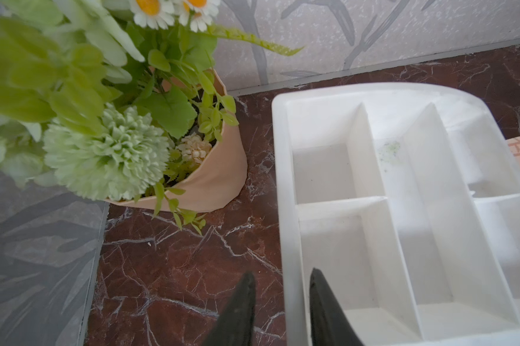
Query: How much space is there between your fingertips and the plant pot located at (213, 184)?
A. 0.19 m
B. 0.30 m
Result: A
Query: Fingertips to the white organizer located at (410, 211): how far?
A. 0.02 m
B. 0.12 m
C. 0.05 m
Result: B
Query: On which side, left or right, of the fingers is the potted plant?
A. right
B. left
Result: B
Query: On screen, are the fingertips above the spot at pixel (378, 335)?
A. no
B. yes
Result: B
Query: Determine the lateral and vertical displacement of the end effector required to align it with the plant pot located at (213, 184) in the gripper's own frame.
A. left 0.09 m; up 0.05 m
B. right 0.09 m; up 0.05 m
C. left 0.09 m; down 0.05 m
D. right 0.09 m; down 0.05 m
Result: C
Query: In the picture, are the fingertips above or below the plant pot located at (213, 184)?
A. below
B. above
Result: A
